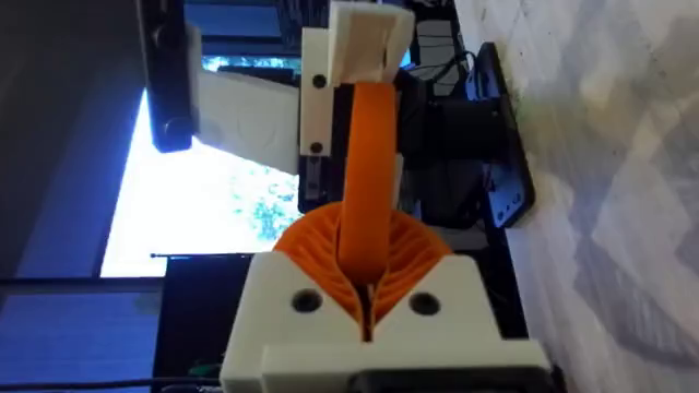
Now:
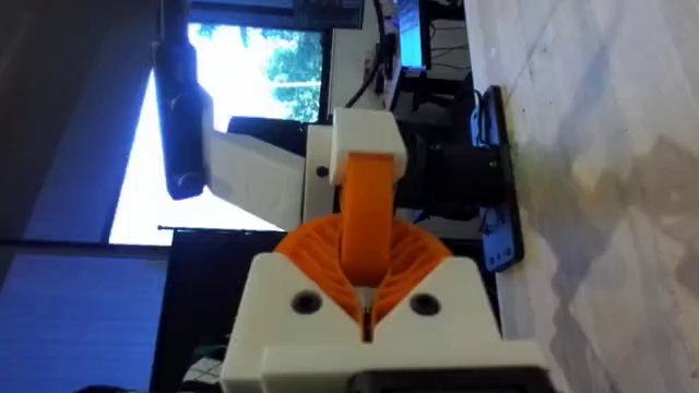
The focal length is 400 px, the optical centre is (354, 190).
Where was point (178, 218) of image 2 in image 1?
[172, 247]
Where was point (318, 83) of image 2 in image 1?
hidden
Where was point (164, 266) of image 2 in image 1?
[158, 298]
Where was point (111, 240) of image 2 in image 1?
[104, 274]
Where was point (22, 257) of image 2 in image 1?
[15, 297]
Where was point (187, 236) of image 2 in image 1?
[181, 263]
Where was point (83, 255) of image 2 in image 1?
[74, 290]
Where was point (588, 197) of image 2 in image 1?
[601, 111]
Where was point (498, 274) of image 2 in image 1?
[508, 230]
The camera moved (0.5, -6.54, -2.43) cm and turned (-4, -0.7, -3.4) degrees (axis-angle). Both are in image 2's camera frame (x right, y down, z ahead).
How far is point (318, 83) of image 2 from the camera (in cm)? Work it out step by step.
Match in image 1: hidden, so can't triangulate
Depth by eye ≈ 291.7 cm
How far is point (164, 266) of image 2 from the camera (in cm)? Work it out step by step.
Match in image 1: (158, 298)
Lens distortion: small
With the camera's turn undone = (158, 298) rotated by (4, 0.7, 3.4) degrees = (162, 257)
Parallax in y = 257 - 266 = -9 px, too small to triangulate
Depth by eye ≈ 226.0 cm
